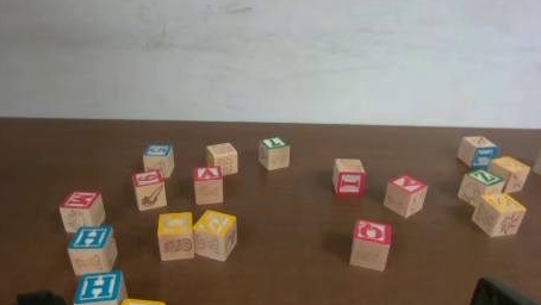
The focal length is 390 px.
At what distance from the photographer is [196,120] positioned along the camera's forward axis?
632mm

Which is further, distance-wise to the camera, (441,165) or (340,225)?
(441,165)

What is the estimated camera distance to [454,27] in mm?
569

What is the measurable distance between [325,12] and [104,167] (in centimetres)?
37.0

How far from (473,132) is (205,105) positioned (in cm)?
42.7

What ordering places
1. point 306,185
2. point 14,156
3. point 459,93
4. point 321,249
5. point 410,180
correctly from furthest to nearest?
point 459,93 > point 14,156 > point 306,185 > point 410,180 > point 321,249

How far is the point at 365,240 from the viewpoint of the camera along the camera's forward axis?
0.335 metres

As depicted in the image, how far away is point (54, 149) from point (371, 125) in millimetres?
480

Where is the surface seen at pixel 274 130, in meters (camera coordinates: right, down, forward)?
(0.006, -0.033, 0.606)

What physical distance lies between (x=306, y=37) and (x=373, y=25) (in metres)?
0.095

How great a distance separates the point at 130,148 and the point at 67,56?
0.615 feet

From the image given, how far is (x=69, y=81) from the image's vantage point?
0.604 m

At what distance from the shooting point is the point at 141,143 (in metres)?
0.555

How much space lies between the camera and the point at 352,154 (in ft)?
1.785

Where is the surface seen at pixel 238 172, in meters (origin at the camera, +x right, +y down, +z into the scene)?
(-0.041, 0.025, 0.490)

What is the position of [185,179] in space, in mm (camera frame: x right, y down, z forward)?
(-105, 33, 471)

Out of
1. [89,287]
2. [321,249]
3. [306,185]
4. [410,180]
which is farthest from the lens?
[306,185]

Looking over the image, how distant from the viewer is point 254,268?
34.0 cm

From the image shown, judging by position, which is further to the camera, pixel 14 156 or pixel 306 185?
pixel 14 156

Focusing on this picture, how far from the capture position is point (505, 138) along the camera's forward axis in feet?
1.982

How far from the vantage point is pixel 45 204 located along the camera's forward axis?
0.415 meters

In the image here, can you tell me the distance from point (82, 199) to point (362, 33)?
0.433m
